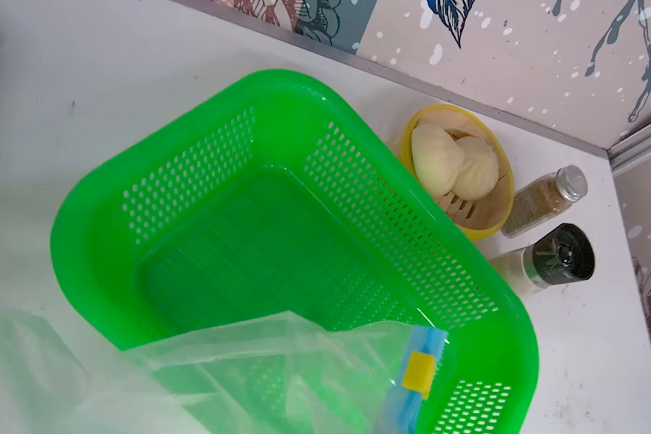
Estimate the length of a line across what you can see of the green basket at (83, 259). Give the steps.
Real span ≈ 39.9 cm
Opposite edges: (106, 162), (538, 364)
Apparent span = sqrt((538 - 106)^2 + (364 - 162)^2) = 477 px
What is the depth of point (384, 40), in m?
0.56
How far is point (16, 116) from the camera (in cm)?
34.1
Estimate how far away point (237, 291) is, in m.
0.38
